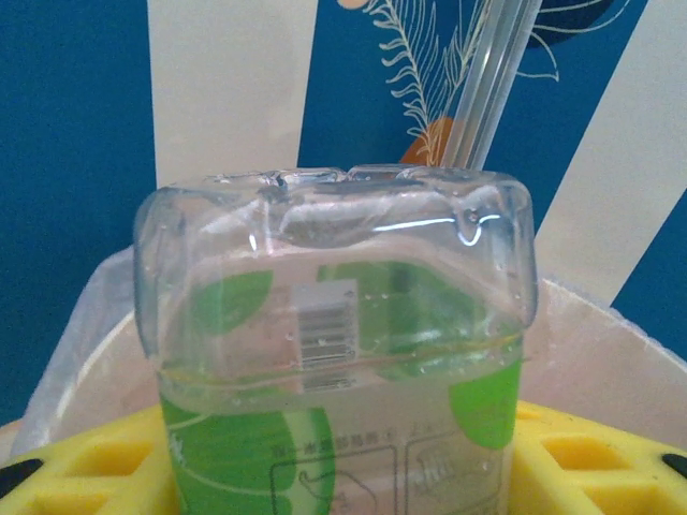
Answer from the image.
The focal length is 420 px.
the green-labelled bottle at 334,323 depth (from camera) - 6 cm
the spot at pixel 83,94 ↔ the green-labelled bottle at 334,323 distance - 24 cm
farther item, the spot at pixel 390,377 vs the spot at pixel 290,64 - the spot at pixel 290,64
